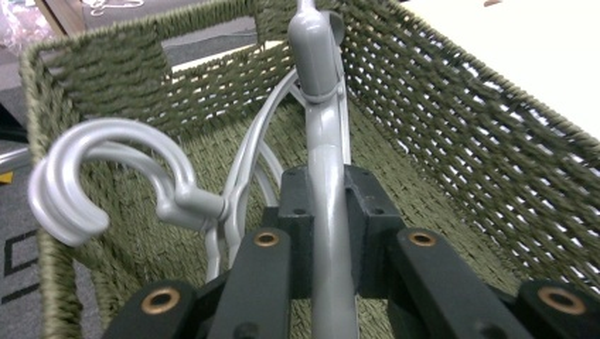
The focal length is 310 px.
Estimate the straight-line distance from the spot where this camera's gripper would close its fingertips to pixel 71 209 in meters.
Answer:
0.104

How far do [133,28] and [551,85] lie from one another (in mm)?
447

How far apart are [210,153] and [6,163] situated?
1166 mm

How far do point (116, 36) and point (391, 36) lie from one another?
20.7cm

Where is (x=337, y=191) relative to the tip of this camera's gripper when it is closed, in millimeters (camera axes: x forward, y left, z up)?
(-13, -3, 0)

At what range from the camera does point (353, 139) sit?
0.994ft

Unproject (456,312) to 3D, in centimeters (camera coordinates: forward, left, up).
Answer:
(5.1, -2.6, -2.4)

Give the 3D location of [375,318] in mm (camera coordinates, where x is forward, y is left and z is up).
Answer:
(215, -53, -105)

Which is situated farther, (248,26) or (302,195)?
(248,26)

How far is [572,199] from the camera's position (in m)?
0.176

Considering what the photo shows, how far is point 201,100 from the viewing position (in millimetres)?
292

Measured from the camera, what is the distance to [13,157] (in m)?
1.033

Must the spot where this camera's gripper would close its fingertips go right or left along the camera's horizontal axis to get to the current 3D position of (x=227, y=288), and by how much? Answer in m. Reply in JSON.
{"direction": "left", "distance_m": 0.023}

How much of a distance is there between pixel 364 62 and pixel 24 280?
3.552ft

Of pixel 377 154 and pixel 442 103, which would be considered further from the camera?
pixel 377 154

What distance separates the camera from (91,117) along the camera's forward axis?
0.809 feet

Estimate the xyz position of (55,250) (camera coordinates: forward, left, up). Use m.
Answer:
(0.124, 0.100, -0.033)

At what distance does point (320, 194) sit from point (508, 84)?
0.513 feet

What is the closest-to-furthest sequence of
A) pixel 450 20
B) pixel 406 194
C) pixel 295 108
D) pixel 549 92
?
pixel 406 194 < pixel 295 108 < pixel 549 92 < pixel 450 20

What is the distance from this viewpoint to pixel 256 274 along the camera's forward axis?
2.42 inches

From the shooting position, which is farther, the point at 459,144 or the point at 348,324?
the point at 459,144

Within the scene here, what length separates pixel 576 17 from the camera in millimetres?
450

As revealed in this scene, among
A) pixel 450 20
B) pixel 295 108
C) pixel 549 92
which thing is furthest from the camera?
pixel 450 20

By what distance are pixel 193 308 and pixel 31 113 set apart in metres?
0.173

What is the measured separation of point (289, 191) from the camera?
0.092 m

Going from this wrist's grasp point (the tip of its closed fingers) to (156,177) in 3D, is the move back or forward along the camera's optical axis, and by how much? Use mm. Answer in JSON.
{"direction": "forward", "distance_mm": 52}

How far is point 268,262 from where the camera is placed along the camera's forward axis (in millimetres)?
65
